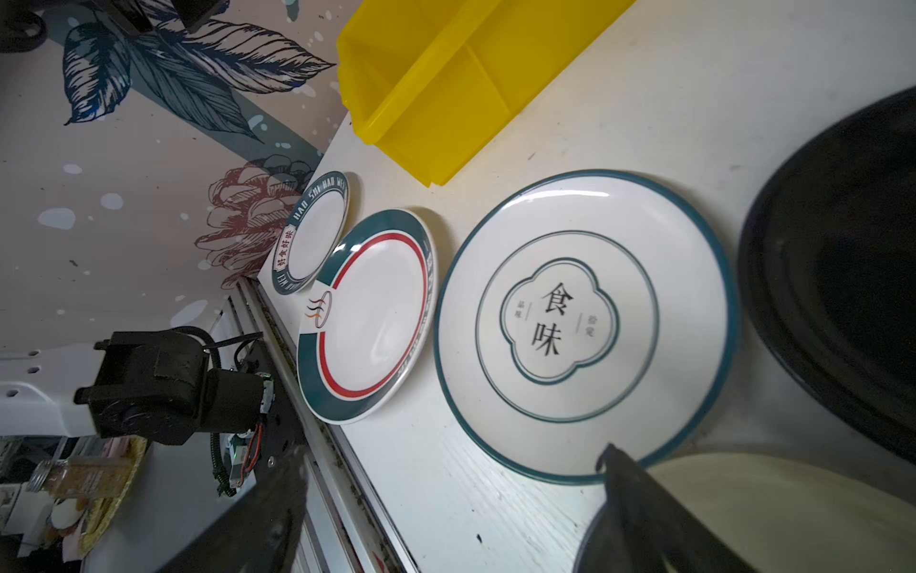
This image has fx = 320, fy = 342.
Operator: Hooking the black plate at pixel column 828, row 235 and towing it rightward across the picture would take it which way, toward the centre or away from the centre?
Robot: away from the centre
Operator: If you stood behind the camera looking the way it points, which hand would be on the side of the black plate at pixel column 828, row 235: left or right?
Robot: right
